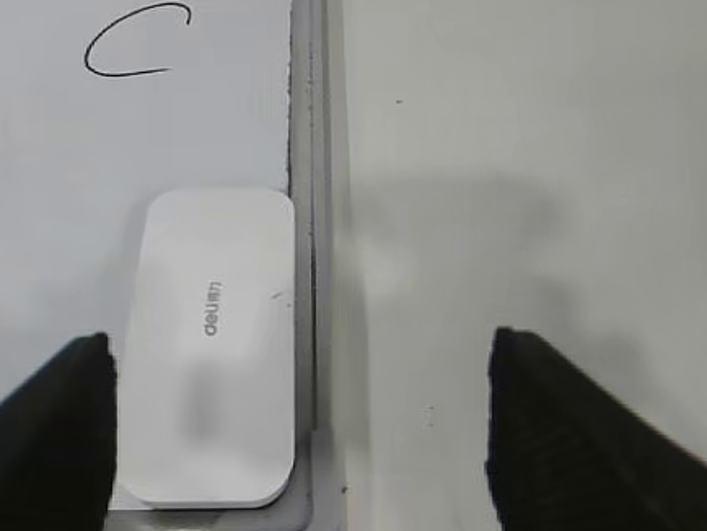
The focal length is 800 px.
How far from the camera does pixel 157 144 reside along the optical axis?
38.1cm

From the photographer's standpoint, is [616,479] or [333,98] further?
[333,98]

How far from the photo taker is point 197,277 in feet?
0.99

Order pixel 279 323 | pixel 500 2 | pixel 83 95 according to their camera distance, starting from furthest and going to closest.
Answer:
pixel 500 2 > pixel 83 95 > pixel 279 323

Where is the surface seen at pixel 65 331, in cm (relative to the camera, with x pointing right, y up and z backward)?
(-11.8, -2.7, -32.5)

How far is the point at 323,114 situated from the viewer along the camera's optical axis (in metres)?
0.40

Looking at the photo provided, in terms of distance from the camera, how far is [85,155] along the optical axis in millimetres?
375

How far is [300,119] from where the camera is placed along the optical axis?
39.0cm

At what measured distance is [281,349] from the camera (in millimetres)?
288

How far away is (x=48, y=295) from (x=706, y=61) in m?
0.36

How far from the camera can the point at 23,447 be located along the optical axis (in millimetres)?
85

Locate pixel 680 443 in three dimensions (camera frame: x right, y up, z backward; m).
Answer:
(0.127, -0.069, -0.327)

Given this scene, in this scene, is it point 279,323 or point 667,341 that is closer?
point 279,323

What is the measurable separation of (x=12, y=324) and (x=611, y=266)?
26.1 cm

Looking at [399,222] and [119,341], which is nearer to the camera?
[119,341]

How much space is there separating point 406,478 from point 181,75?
0.753ft

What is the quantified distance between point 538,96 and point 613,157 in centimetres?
5.1

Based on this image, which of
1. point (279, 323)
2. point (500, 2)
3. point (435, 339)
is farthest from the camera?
point (500, 2)

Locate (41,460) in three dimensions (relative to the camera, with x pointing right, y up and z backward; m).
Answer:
(-0.034, -0.021, -0.088)

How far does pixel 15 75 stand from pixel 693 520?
0.40 meters

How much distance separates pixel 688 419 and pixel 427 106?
0.19 meters

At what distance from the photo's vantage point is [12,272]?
337 millimetres

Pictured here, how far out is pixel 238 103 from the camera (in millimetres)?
396
